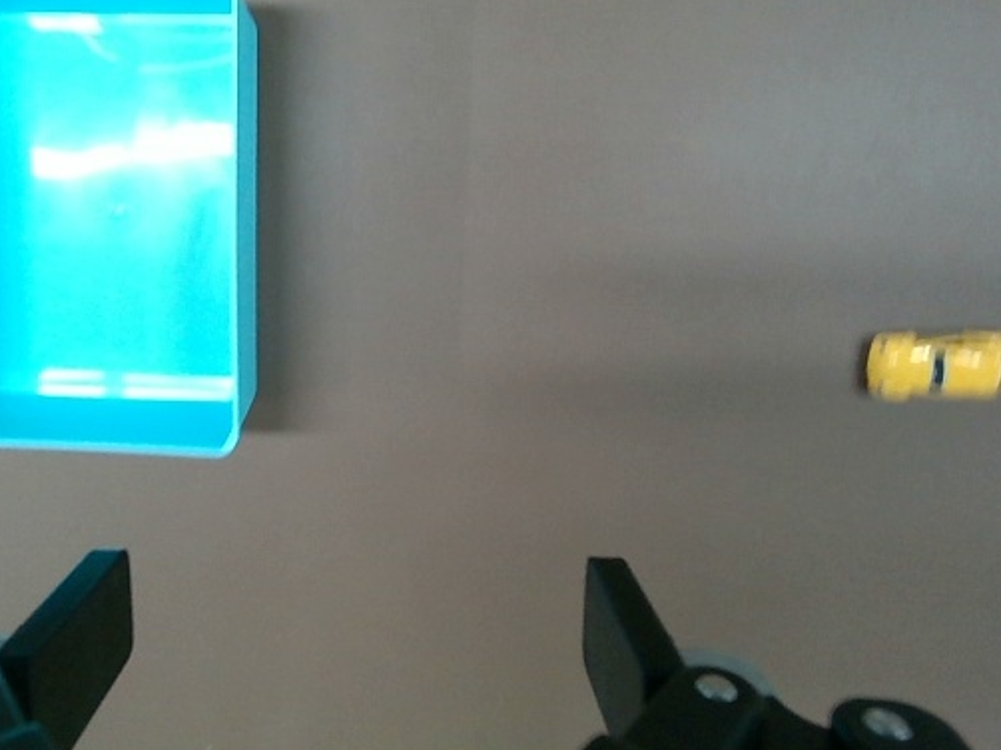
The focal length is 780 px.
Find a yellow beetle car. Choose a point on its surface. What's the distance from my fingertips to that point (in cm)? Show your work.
Where the fingertips would meet: at (358, 600), depth ≈ 16.4 cm
Yellow beetle car: at (908, 364), depth ≈ 57.8 cm
Forward = object depth - fingertip depth = 57.8 - 16.4 = 41.4 cm
Right of the fingertips ≈ 38.9 cm
Down from the fingertips ≈ -2.0 cm
Total distance = sqrt(forward^2 + right^2 + down^2) = sqrt(41.4^2 + 38.9^2 + (-2.0)^2) = 56.8 cm
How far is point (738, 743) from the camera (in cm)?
9.5
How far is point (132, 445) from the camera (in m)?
0.541
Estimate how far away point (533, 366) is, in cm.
61.4
